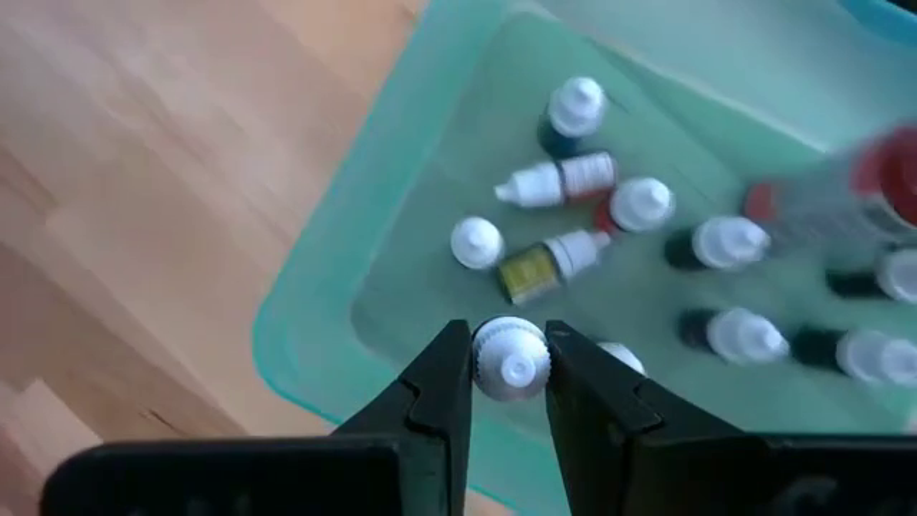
**Question:** If the true camera distance of the tiny white-capped bottle at (533, 271) were mistakenly recorded as the distance of the small white-capped bottle at (507, 341), would the recorded value for the small white-capped bottle at (507, 341) be too low or too high?
**Answer:** too high

**Question:** Someone ordered these by distance from the lens, farthest first: the small white-capped bottle at (507, 341), then the tiny white-capped bottle at (533, 271). Is that correct or wrong?
**Answer:** wrong

